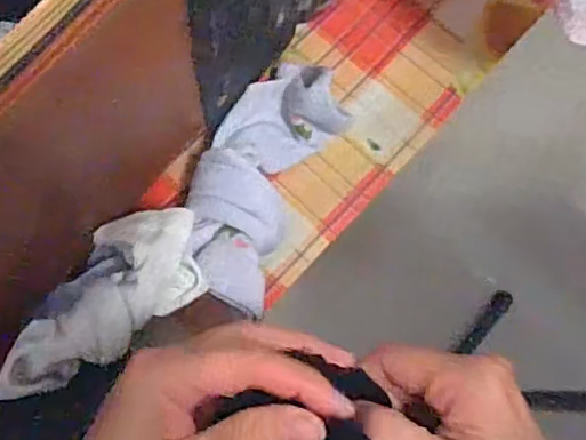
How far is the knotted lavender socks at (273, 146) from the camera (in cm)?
41.1
